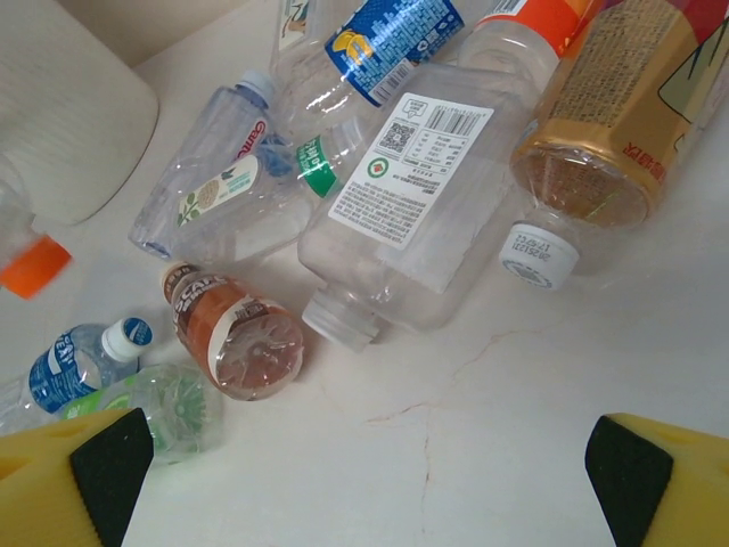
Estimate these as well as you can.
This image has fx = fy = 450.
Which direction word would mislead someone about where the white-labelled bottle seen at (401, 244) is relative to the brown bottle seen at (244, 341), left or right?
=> left
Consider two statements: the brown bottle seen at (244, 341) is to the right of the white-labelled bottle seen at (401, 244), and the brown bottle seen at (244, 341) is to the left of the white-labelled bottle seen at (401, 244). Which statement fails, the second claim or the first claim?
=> the first claim
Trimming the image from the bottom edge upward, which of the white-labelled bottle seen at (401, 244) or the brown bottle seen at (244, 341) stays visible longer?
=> the white-labelled bottle
